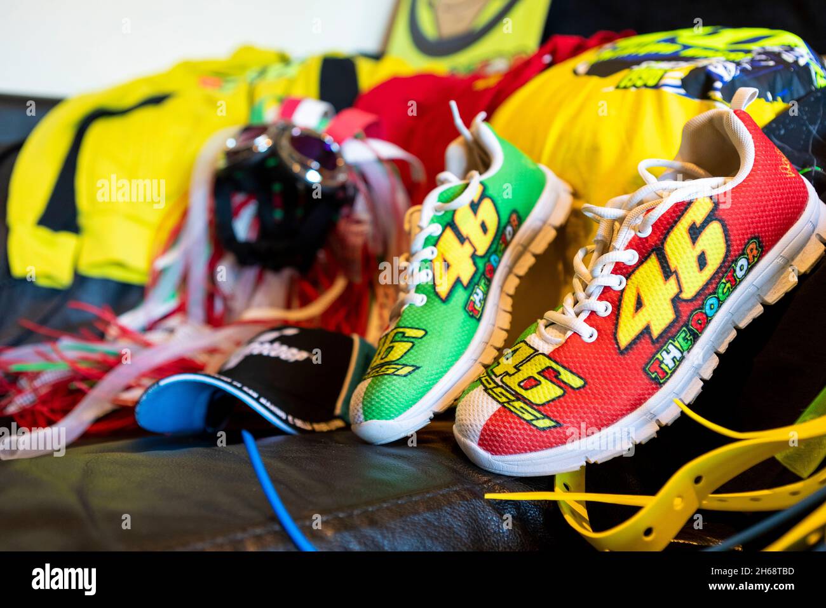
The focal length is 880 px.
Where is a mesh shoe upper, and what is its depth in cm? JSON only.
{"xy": [645, 304], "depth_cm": 52.4}
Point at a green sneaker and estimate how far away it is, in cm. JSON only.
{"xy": [457, 281], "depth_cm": 61.1}
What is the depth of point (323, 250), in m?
0.865
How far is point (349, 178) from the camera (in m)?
0.842
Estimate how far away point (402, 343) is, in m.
0.588
